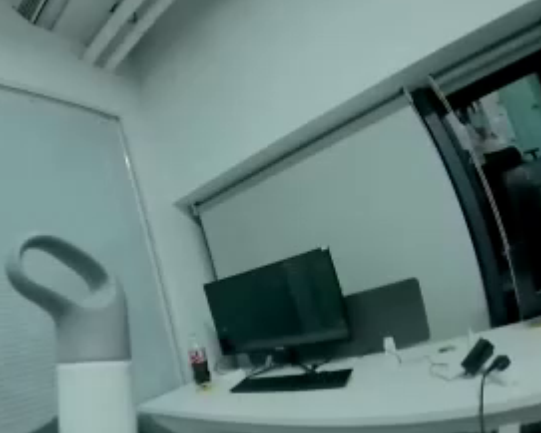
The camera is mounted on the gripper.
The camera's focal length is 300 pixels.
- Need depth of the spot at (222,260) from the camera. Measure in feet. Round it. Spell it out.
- six feet
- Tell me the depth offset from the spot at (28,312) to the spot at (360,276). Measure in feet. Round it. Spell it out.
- two feet
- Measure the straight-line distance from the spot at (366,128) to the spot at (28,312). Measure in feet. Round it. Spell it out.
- five feet
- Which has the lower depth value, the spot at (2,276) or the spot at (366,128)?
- the spot at (2,276)
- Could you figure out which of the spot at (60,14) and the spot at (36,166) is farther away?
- the spot at (60,14)
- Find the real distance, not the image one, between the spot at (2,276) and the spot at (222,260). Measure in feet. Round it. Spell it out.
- four feet
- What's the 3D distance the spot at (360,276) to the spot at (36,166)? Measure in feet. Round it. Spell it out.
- five feet
